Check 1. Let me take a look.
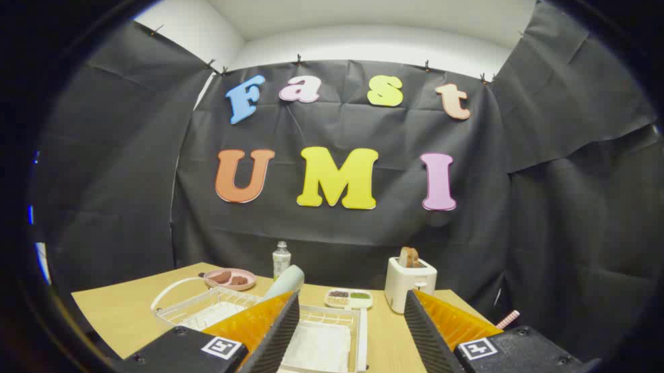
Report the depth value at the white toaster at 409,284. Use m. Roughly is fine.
approximately 0.52 metres
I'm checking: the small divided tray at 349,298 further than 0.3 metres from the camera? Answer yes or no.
yes
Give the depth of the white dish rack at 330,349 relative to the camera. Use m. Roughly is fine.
approximately 0.31 metres
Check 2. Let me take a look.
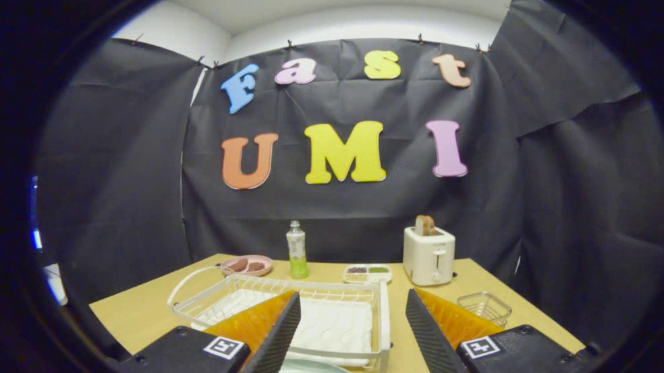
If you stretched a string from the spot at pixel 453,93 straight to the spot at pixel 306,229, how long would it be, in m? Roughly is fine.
approximately 0.99 metres
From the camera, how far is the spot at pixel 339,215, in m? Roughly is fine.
approximately 0.88 metres
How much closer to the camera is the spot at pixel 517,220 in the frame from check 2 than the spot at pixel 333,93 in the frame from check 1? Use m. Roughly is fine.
0.32 metres
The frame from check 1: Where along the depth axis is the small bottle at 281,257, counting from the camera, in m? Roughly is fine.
approximately 0.66 metres
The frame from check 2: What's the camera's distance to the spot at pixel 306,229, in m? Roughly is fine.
approximately 0.90 metres
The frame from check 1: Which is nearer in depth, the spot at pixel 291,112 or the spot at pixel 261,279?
the spot at pixel 261,279
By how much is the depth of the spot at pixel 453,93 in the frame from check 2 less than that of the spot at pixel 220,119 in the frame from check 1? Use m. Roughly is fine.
0.19 metres
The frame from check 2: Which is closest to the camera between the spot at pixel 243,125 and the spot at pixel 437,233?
the spot at pixel 437,233
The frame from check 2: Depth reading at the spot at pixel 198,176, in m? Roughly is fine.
approximately 0.94 metres
